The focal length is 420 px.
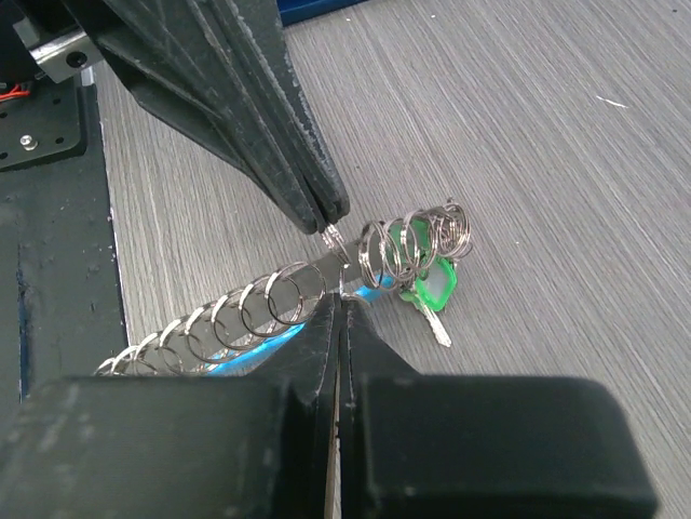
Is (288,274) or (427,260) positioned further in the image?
(427,260)

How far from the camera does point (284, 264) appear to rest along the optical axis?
27.4cm

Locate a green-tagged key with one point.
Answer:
(432,290)

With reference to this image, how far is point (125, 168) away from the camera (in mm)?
306

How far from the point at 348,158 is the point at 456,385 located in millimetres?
280

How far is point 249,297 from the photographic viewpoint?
136 millimetres

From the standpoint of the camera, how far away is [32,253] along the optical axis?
279 millimetres

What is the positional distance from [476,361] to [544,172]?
14.3 centimetres

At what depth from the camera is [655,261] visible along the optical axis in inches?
10.33

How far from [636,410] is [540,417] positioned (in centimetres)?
25.3

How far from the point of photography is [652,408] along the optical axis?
0.229m

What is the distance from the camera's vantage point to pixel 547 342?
9.65 inches

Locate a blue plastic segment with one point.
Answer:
(254, 348)

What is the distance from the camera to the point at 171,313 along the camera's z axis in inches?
10.25

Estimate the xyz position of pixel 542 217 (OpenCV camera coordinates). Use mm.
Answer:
(129, -27, 277)

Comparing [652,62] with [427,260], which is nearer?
[427,260]

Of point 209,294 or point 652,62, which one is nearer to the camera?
point 209,294

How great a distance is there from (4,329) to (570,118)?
1.336ft

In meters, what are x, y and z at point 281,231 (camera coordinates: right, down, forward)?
(-0.044, -0.018, 0.280)
